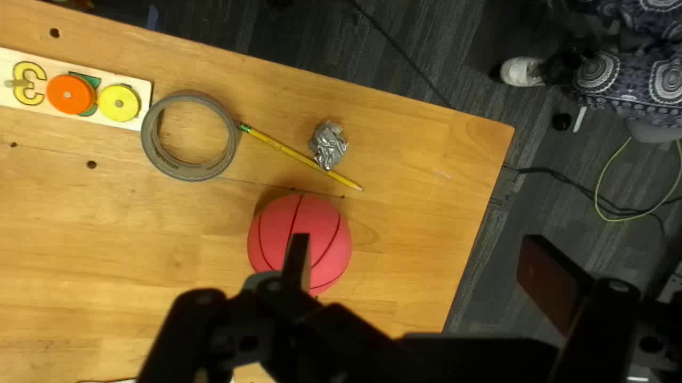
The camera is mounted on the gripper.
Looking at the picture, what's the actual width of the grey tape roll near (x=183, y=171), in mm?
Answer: 91 mm
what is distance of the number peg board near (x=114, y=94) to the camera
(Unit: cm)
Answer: 38.8 cm
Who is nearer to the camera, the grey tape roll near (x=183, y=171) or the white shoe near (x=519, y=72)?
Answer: the grey tape roll
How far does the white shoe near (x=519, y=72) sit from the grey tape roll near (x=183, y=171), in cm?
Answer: 126.8 cm
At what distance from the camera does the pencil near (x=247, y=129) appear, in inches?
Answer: 17.7 in
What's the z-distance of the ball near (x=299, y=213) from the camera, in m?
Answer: 0.414 m
